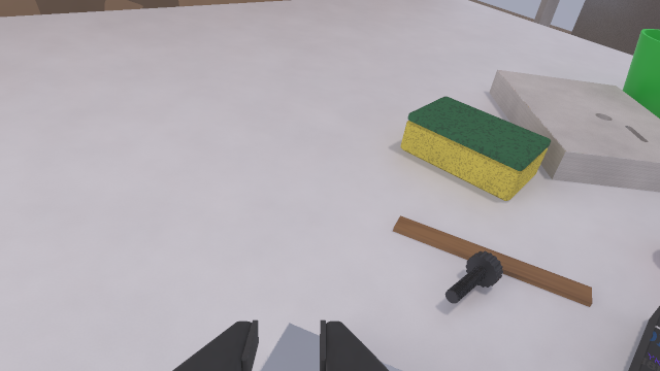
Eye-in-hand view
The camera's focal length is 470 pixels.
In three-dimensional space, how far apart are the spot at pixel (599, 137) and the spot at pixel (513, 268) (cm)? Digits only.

19.1

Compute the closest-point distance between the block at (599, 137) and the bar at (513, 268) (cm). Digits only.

12.5

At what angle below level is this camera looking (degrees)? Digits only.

34

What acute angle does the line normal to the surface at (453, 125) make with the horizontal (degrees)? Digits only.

90

